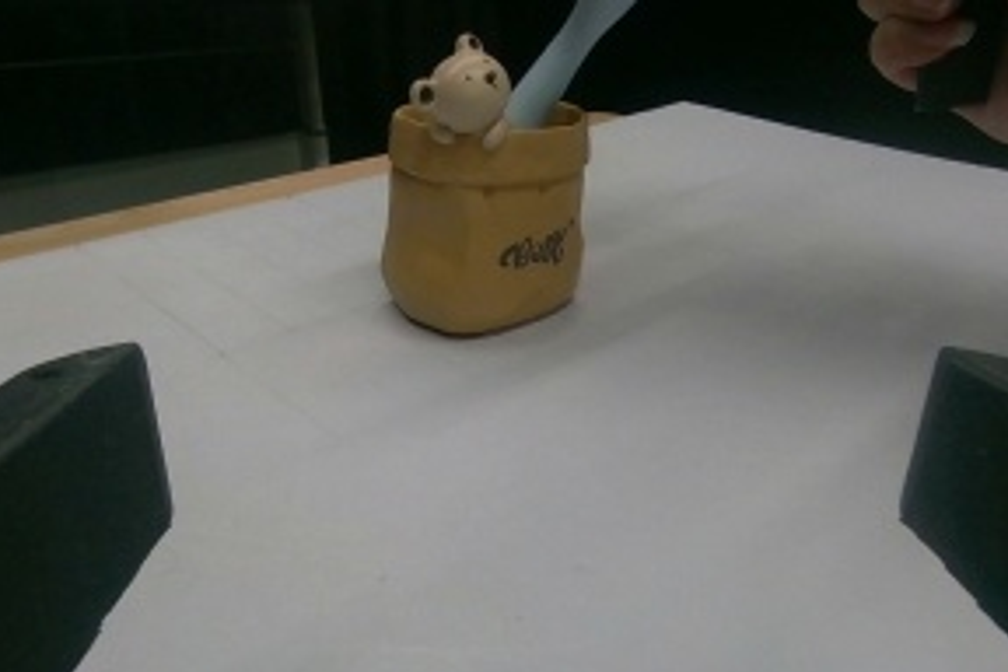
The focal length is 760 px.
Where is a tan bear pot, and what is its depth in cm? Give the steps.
Pixel: (484, 236)
Edge pixels: (391, 214), (580, 221)
Apparent span = sqrt((580 - 391)^2 + (221 - 214)^2) = 189 px
Physical span: about 7.5 cm
Depth = focal length * physical span / apparent span = 760 * 7.5 / 189 = 30.2 cm
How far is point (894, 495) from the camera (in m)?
0.227
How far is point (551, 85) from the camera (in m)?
0.298
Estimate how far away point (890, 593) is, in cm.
19.4
